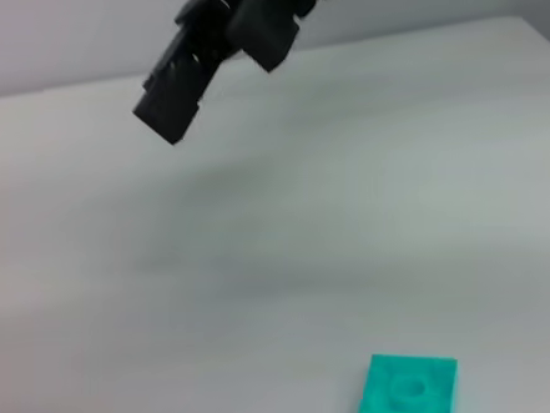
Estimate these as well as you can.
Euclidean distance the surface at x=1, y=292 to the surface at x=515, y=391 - 0.263 m
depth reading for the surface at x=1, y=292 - 0.400 m
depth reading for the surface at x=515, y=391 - 0.271 m
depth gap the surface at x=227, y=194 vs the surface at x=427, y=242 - 0.090 m
